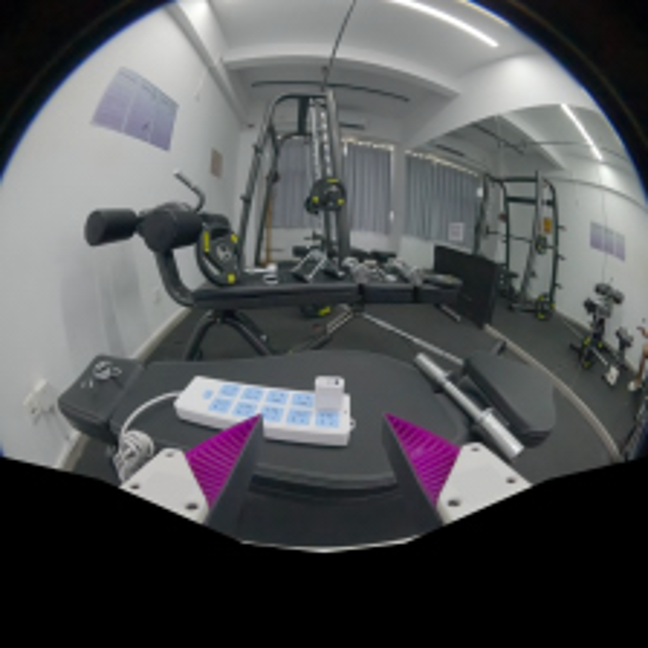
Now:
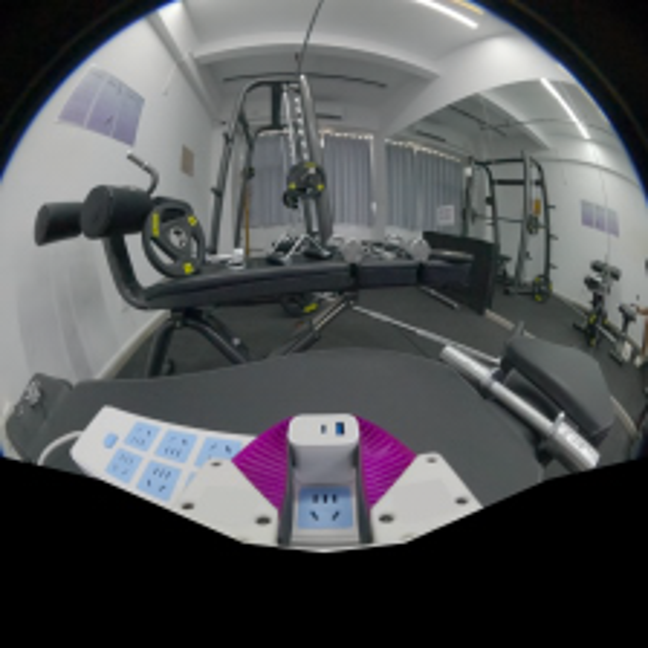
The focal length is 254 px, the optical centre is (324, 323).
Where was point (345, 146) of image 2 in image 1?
[367, 154]
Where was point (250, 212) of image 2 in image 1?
[272, 214]
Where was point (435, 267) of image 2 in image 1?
[428, 290]
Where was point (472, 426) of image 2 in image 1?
[414, 401]
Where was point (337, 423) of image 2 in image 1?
[335, 380]
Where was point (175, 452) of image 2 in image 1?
[252, 397]
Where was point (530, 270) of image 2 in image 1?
[536, 288]
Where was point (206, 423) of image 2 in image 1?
[265, 386]
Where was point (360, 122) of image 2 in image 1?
[382, 133]
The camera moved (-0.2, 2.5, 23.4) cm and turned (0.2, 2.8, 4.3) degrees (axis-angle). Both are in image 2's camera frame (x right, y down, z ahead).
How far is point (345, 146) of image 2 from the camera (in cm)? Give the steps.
Match in image 1: (367, 154)
Lens distortion: too large to triangulate
Depth by eye ≈ 372.9 cm
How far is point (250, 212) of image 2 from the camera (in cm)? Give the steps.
Match in image 1: (272, 214)
Lens distortion: too large to triangulate
Depth by eye ≈ 390.9 cm
